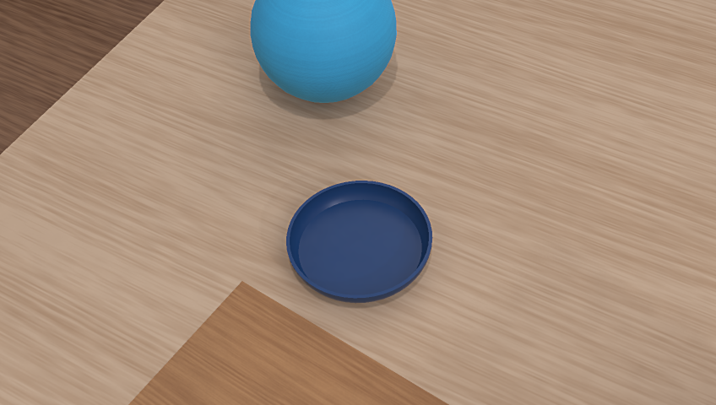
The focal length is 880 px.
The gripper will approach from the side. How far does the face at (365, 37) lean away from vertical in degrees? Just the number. 26
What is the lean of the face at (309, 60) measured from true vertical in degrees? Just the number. 14
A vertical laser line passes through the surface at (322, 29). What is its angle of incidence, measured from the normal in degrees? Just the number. 50
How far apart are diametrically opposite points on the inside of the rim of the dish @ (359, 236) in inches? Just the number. 2
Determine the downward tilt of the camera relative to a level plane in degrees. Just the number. 51
